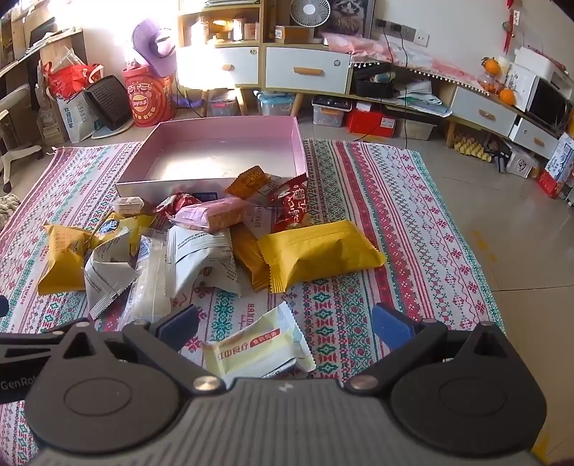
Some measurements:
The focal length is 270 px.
Ranking the spot at 238,74 and the spot at 355,228 by distance from the camera, which comes out farther?
The more distant is the spot at 238,74.

Ranking the spot at 222,23 and the spot at 108,368 by distance from the camera, which comes out farther?
The more distant is the spot at 222,23.

Ranking the spot at 291,287 and the spot at 67,203 by distance from the camera, which comes out farther?
The more distant is the spot at 67,203.

Could you estimate how far the spot at 369,277 is from the camera?
Maybe 270 millimeters.

